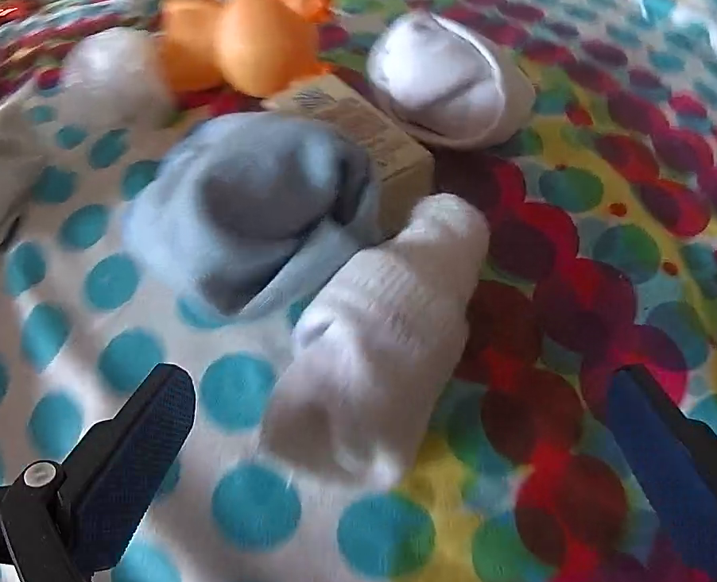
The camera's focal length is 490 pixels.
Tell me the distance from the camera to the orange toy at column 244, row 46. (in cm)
18.2 centimeters
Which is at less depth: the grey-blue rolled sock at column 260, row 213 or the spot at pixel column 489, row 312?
The grey-blue rolled sock at column 260, row 213
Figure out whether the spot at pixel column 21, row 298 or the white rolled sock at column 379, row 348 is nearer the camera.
The white rolled sock at column 379, row 348
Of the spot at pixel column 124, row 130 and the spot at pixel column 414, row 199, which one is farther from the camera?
The spot at pixel column 124, row 130
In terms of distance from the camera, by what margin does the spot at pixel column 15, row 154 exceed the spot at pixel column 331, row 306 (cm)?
6.7 centimeters
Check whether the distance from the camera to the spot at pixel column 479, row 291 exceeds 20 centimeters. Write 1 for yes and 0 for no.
0
